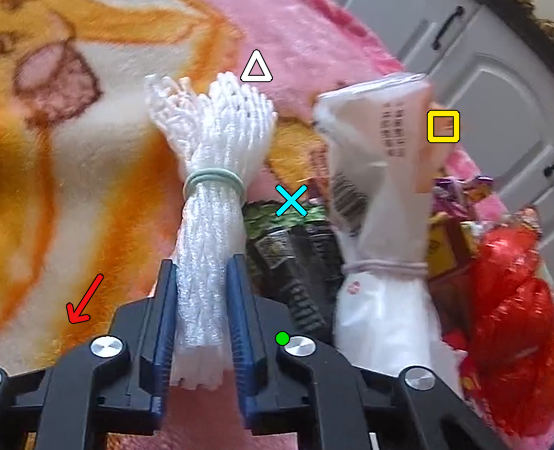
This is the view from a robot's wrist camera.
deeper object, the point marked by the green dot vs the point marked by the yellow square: the point marked by the yellow square
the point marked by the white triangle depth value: 265 millimetres
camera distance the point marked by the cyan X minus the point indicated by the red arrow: 88 millimetres
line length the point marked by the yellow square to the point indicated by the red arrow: 166 millimetres
